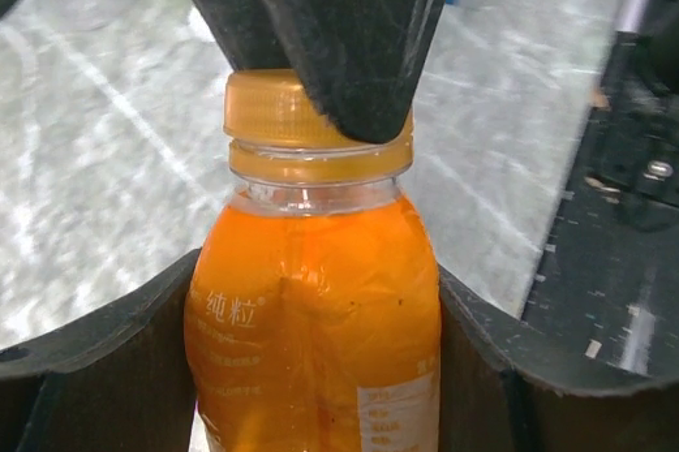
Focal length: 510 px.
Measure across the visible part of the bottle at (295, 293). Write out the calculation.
Actual size ≈ 5.2 cm
Edges: (189, 294), (436, 292)
Size in the image = √((436 − 189)² + (294 − 292)²) = 247 px
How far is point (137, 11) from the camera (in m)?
0.388
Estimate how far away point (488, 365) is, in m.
0.075
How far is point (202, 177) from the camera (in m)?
0.347
